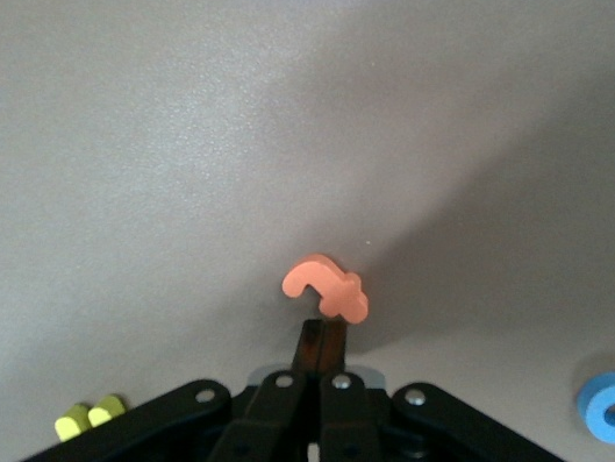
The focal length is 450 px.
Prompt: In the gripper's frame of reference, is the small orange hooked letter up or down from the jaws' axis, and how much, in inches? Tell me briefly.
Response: 1 in up in the tool frame.

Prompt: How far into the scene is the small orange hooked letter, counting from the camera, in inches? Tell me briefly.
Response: 6 in or so.

